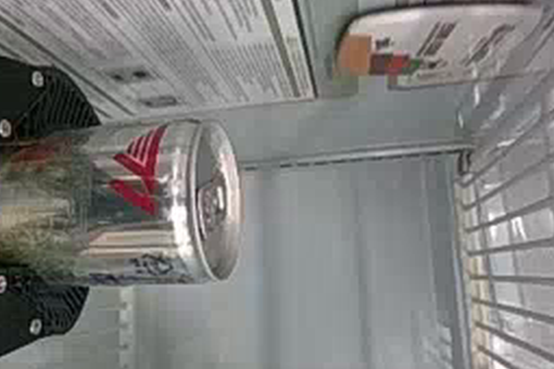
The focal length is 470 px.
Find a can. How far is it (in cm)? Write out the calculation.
Pixel: (101, 205)
Opposite edges: (43, 139), (47, 278)
Span in the image = sqrt((47 - 43)^2 + (278 - 139)^2) = 139 px
Actual span: about 4.0 cm
Distance from the camera = focal length * actual span / span in the image = 470 * 4.0 / 139 = 13.5 cm
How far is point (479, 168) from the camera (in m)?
0.315
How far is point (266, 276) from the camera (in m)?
0.402
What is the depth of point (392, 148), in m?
0.346
